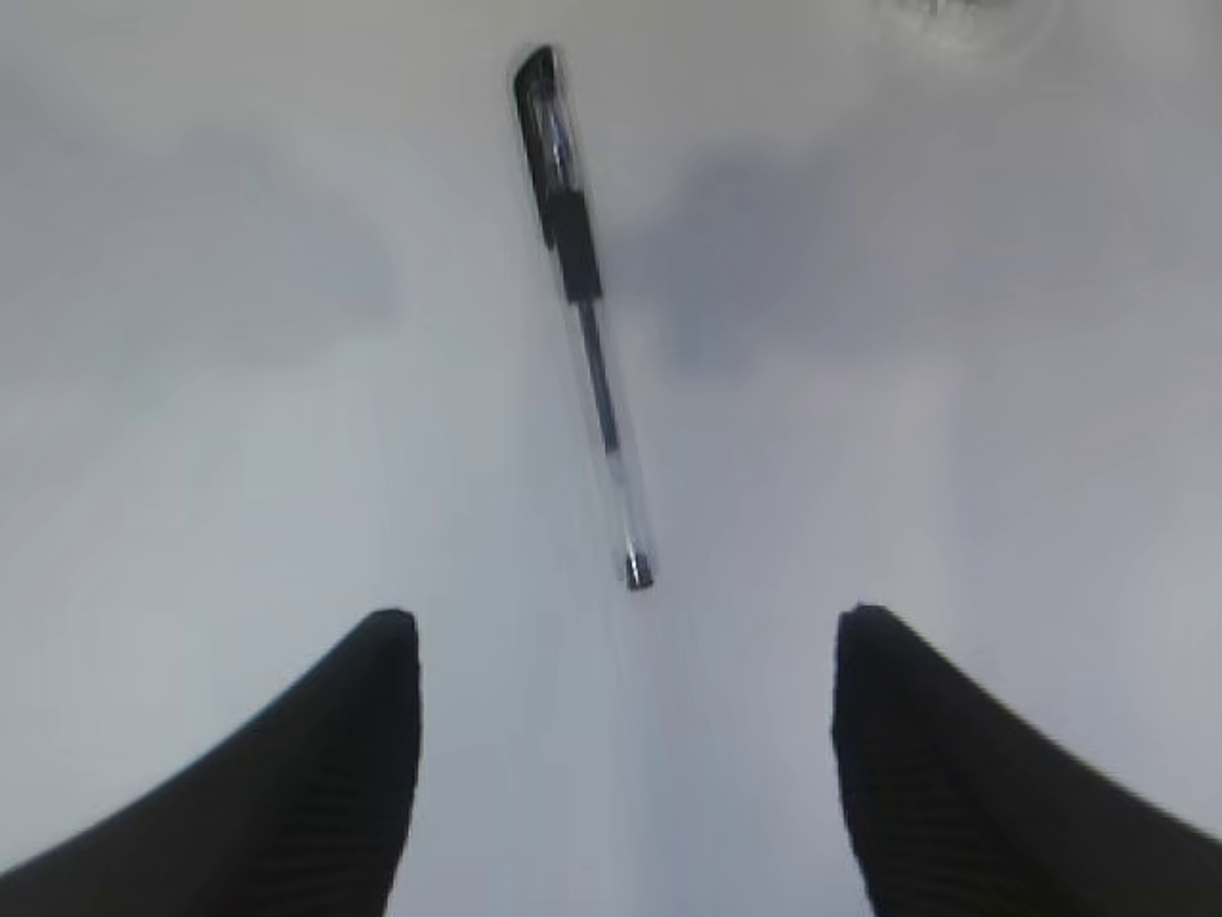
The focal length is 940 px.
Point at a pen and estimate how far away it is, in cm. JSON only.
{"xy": [548, 138], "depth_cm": 26.3}
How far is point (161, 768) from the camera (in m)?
0.261
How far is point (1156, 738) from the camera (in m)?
0.306
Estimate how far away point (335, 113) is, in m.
0.259
